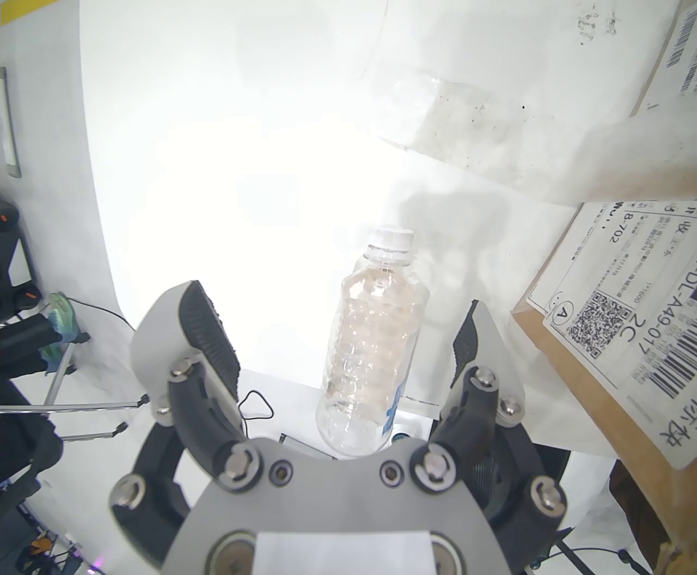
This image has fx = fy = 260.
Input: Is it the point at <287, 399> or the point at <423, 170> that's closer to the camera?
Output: The point at <423, 170>.
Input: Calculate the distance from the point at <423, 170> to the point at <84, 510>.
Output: 345.1cm.
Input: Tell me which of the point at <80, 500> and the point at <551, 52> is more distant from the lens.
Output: The point at <80, 500>.
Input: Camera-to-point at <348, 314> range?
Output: 18.7cm.
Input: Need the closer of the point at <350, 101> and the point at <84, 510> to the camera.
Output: The point at <350, 101>.
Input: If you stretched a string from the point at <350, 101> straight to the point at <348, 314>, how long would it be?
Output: 14.9cm.
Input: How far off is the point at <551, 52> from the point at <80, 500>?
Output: 344.6cm.
